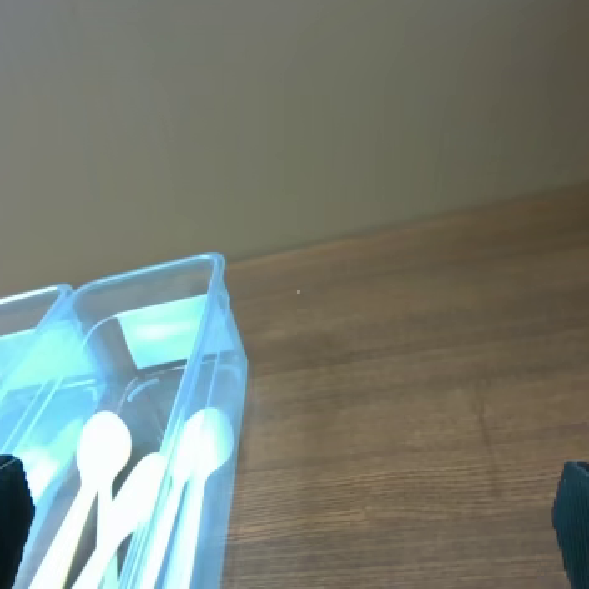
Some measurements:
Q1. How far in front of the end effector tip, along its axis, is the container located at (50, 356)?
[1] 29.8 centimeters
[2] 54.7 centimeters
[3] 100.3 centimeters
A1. 1

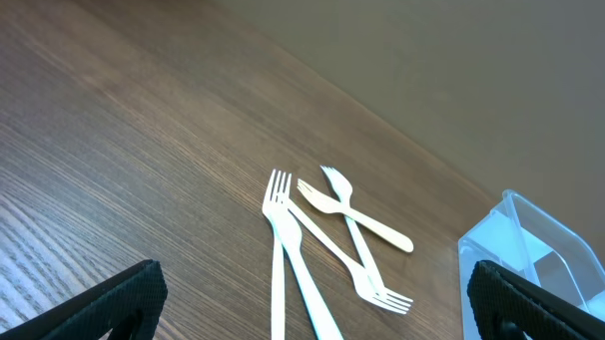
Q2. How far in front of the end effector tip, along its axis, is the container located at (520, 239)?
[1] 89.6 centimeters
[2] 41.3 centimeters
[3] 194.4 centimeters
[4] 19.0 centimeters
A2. 4

